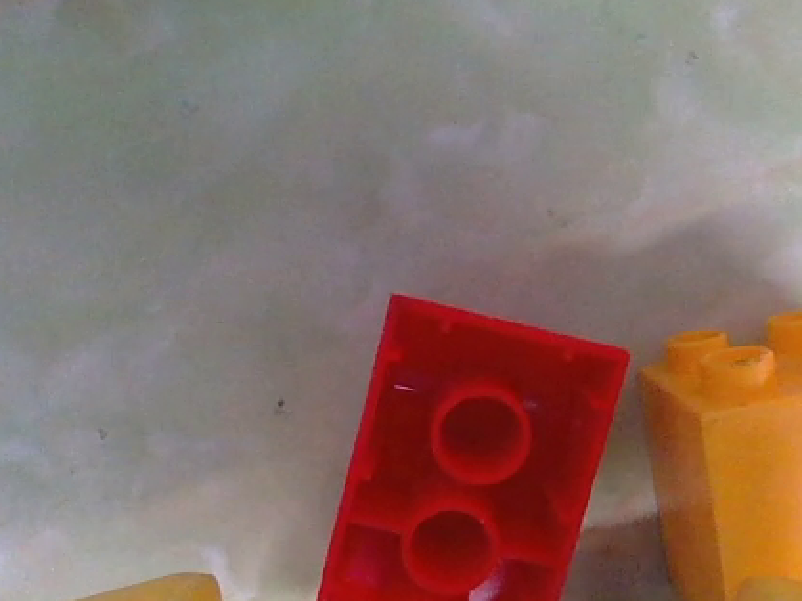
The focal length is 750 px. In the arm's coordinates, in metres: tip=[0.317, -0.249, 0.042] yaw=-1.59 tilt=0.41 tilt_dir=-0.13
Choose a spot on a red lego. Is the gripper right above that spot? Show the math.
Red lego: pixel (489, 412)
Spot straight below the gripper: (475, 543)
Offset right in the image ≈ 0.002 m
Offset up in the image ≈ 0.018 m
Image right, in the arm's axes = (cos(yaw), sin(yaw)) = (cos(-1.59), sin(-1.59)) = (-0.019, -1.000)
Image up, in the arm's axes = (-sin(yaw), cos(yaw)) = (1.000, -0.019)
Move = offset right × image right + offset up × image up = 0.002 × (-0.019, -1.000) + 0.018 × (1.000, -0.019) = (0.018, -0.002) m
Goal = tip + move = (0.317, -0.249) + (0.018, -0.002) = (0.335, -0.251) m
Length of the move = √(0.018² + (-0.002)²) = 0.018 m
Lined up (within 0.02 m)? 0.018 < 0.02, so yes
